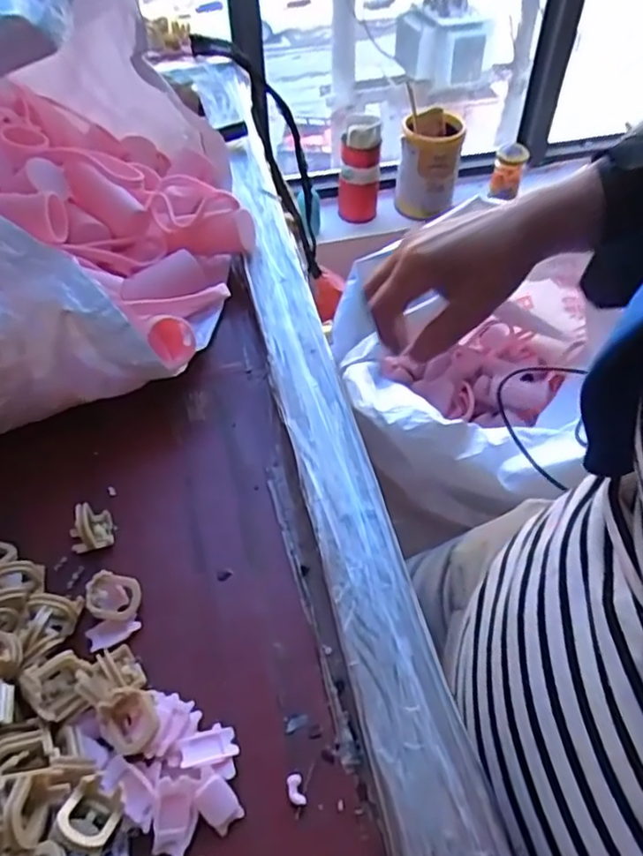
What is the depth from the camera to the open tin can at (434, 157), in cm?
130.8
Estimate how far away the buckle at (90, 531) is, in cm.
34.1
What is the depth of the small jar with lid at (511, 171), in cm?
136.8
